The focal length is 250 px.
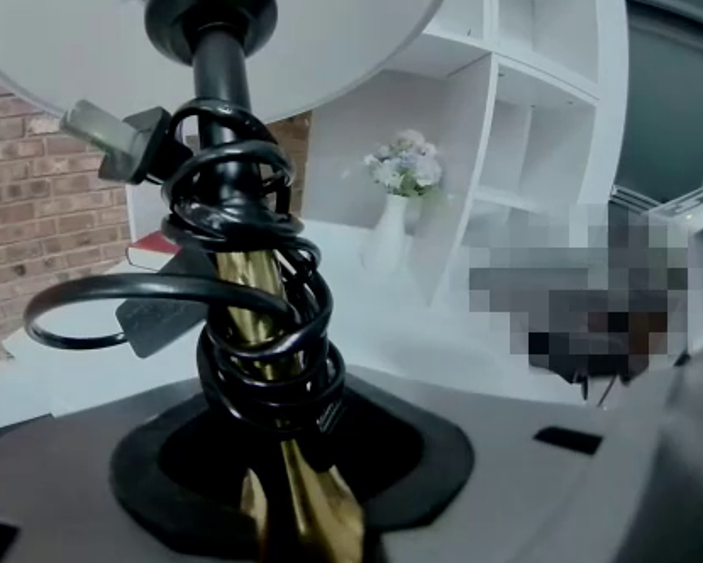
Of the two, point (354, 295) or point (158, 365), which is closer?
point (158, 365)

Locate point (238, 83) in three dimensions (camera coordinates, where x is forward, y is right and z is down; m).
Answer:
(0.058, -0.032, -0.060)

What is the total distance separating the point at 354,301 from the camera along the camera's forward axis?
54.2cm

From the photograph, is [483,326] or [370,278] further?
[370,278]

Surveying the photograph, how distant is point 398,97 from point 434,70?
41.1 cm

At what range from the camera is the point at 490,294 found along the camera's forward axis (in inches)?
25.68

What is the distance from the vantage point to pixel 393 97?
833mm

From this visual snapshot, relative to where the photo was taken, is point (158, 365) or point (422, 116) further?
point (422, 116)

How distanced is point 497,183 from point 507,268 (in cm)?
23.2

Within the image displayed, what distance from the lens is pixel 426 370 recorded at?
0.422m

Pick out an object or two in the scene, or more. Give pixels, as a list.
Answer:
- brass stem (295, 492)
- black cord (253, 306)

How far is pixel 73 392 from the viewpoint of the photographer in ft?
0.693

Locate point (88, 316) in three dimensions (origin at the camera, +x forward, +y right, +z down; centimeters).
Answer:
(29.5, -43.3, 8.3)

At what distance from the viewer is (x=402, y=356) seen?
0.438 m

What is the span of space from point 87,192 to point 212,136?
810 mm

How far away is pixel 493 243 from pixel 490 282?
146mm

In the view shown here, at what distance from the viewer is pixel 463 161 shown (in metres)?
0.461

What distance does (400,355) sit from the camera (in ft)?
1.444
